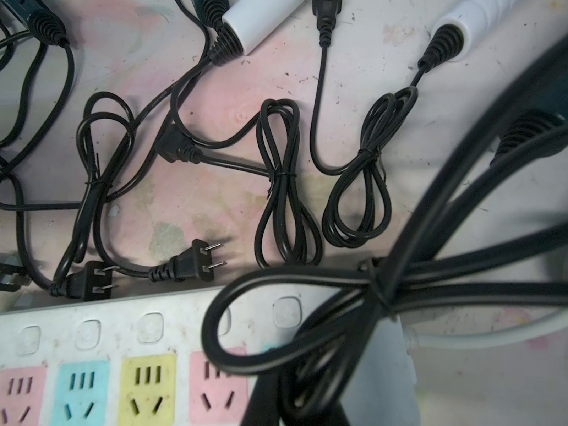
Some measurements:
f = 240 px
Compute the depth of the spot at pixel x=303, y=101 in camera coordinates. ~211 mm
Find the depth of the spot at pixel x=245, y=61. ~234 mm
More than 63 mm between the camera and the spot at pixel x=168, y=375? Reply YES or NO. YES
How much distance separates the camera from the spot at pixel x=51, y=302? ~190 mm
